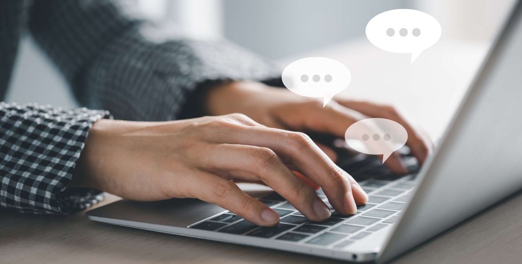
How far from the camera would you say the laptop keyboard seen at column 325, row 229 is?
a: 75.5 cm b: 48.6 cm c: 31.3 cm d: 20.1 cm
b: 48.6 cm
